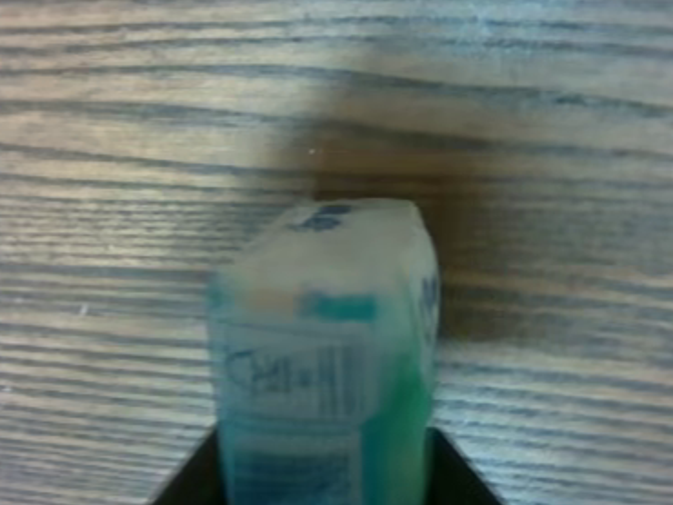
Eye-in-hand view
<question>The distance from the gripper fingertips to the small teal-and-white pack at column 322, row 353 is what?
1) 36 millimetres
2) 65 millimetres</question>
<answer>1)</answer>
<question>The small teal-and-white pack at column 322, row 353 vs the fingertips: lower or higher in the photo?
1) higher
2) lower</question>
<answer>1)</answer>
